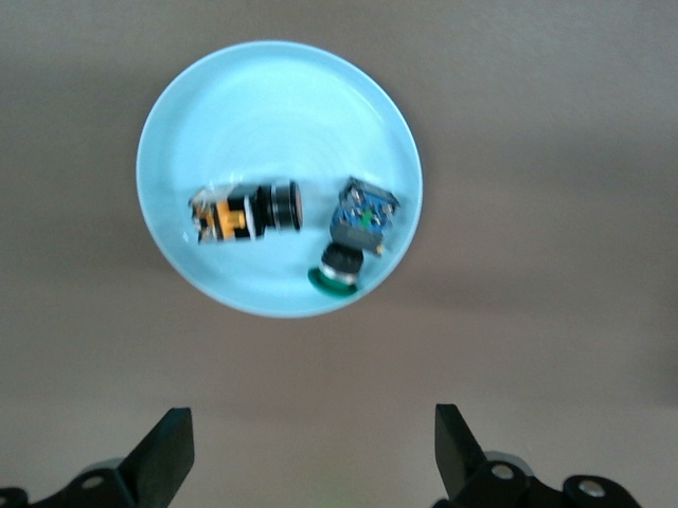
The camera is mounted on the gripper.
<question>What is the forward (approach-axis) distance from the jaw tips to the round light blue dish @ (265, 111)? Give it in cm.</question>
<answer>about 11.1 cm</answer>
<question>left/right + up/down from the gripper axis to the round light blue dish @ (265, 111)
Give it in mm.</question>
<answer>left 39 mm and up 147 mm</answer>
